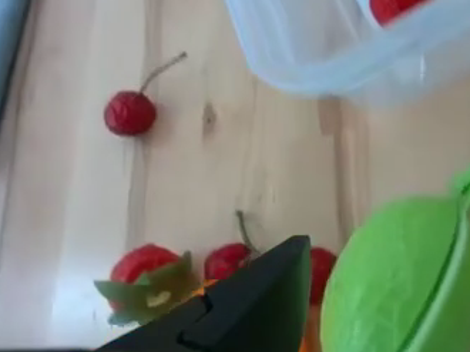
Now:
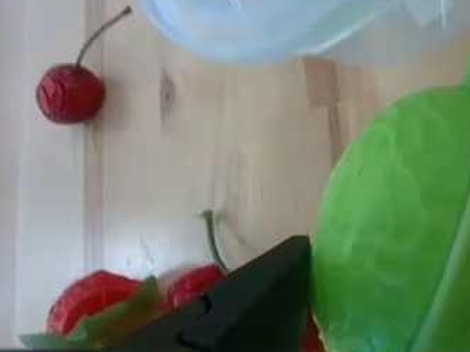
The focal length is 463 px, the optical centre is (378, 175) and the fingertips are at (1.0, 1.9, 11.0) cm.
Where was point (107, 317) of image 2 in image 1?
[161, 275]
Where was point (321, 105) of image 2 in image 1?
[329, 134]
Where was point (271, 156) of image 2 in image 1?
[288, 169]
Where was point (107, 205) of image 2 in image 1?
[149, 205]
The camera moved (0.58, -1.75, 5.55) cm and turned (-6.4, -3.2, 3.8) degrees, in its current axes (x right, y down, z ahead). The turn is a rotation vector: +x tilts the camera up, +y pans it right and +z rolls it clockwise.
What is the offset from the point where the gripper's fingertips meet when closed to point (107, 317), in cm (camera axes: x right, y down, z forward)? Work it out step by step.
In image 1: (161, 275)
Lens distortion: small
Without the rotation = (161, 275) rotated by (6.4, 3.2, -3.8) degrees = (201, 233)
Parallax in x = 201 - 107 = 94 px
Pixels from centre = 201 - 378 = -177 px
Depth = (focal length × move right - pixels from centre × move ahead) / parallax = (463 × 0.58 - (-177) × 5.55) / 94 = (268.54 - (-982.35)) / 94 = 1250.89 / 94 = 13.3 cm
Right of the camera = (x - centre x) × depth / focal length = (107 - 378) × 13.3 / 463 = -7.8 cm
Down from the camera = (y - centre y) × depth / focal length = (317 - 175) × 13.3 / 463 = 4.1 cm
Offset = (right, down, depth) - fingertips = (-7.8, 4.1, 13.3) - (1.0, 1.9, 11.0) = (-8.8, 2.2, 2.3) cm
Between the fingers? no
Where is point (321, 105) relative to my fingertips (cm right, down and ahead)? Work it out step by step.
In image 1: (329, 134)
Lens distortion: small
Without the rotation = (329, 134) rotated by (6.4, 3.2, -3.8) degrees = (350, 84)
Parallax in x = 350 - 321 = 29 px
Pixels from centre = 350 - 378 = -28 px
Depth = (focal length × move right - pixels from centre × move ahead) / parallax = (463 × 0.58 - (-28) × 5.55) / 29 = (268.54 - (-155.4)) / 29 = 423.94 / 29 = 14.6 cm
Right of the camera = (x - centre x) × depth / focal length = (321 - 378) × 14.6 / 463 = -1.8 cm
Down from the camera = (y - centre y) × depth / focal length = (105 - 175) × 14.6 / 463 = -2.2 cm
Offset = (right, down, depth) - fingertips = (-1.8, -2.2, 14.6) - (1.0, 1.9, 11.0) = (-2.8, -4.1, 3.6) cm
Between the fingers? no
